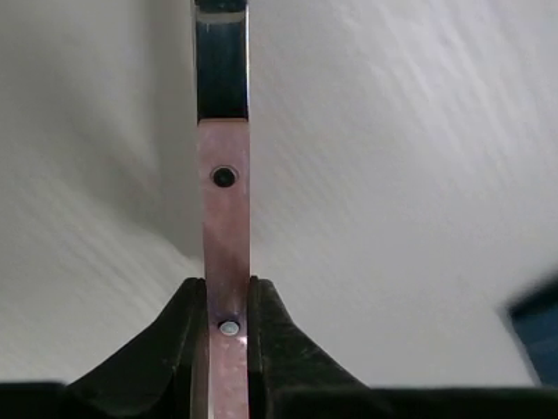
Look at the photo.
Prompt: Estimate depth: point column 356, row 150.
a) 0.153 m b) 0.282 m c) 0.521 m
Response: a)

Prompt: Pick the nearer of point column 21, row 132 and point column 258, row 317.
a) point column 21, row 132 b) point column 258, row 317
Response: b)

Prompt: Does the pink handle at pixel column 225, row 208 sit beyond the 0.3 m mark from the camera?
a) No b) Yes
Response: a)

Prompt: From the camera, how far is point column 253, row 115?
a) 0.062 m b) 0.142 m c) 0.041 m d) 0.094 m
Response: b)

Prompt: is point column 536, row 398 behind point column 42, row 128 depth-wise
a) Yes b) No
Response: b)

Prompt: How far does the camera sit from point column 90, row 167?
a) 0.077 m b) 0.138 m c) 0.248 m
Response: b)

